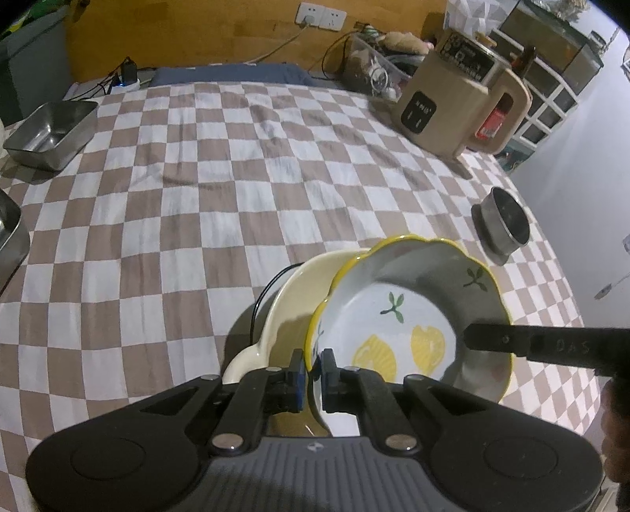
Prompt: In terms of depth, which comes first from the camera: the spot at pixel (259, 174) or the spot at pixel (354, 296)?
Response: the spot at pixel (354, 296)

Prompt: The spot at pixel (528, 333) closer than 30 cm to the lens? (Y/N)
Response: Y

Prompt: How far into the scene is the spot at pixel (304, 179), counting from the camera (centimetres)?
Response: approx. 31.9 cm

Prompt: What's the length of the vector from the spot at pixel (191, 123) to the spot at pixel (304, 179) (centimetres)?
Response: approx. 17.5 cm

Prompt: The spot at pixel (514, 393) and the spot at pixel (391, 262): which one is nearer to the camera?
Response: the spot at pixel (391, 262)

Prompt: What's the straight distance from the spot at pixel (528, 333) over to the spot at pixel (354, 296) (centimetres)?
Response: approx. 11.1 cm

